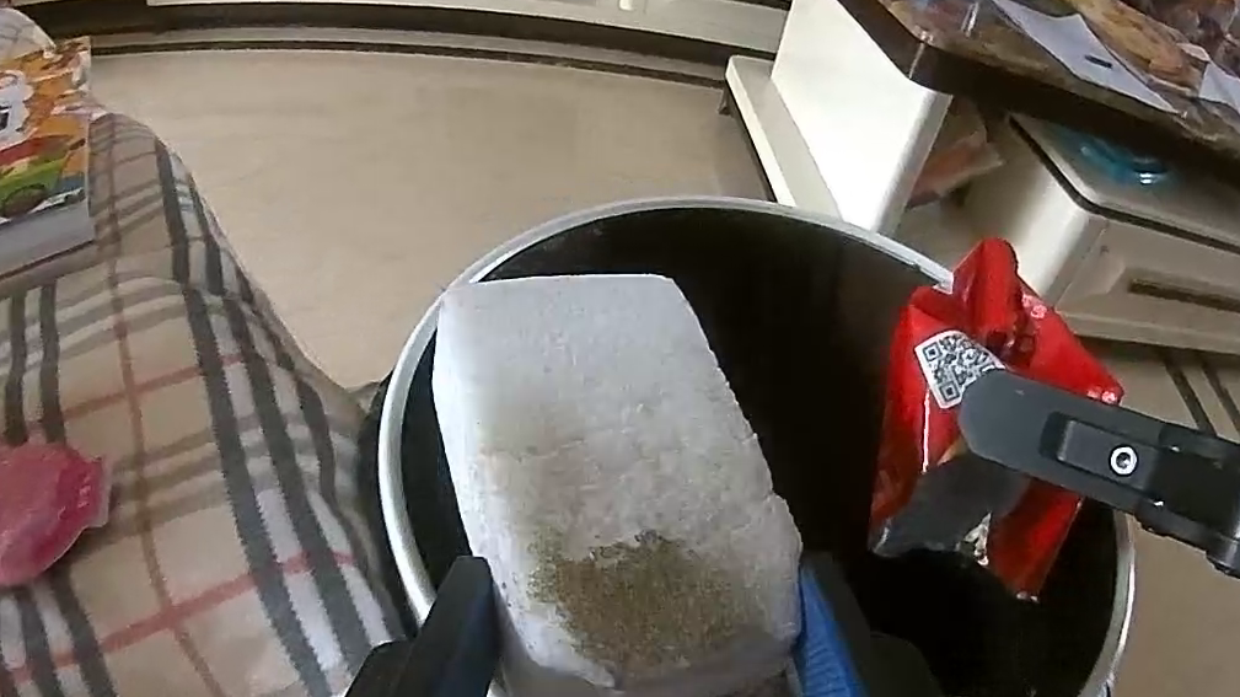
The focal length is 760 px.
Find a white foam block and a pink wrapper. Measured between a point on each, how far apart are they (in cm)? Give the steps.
White foam block: at (610, 473), depth ≈ 11.4 cm
Pink wrapper: at (9, 513), depth ≈ 13.1 cm
Offset in the image plane ≈ 14.8 cm
Depth offset = 13.1 − 11.4 = 1.7 cm
Total distance = √(offset in the image plane² + depth offset²) = √(14.8² + 1.7²) = 14.9 cm
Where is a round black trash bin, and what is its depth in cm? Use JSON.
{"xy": [794, 296], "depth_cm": 26.5}
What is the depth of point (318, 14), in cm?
140.3
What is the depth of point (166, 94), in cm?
123.8
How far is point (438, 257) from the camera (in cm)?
104.2
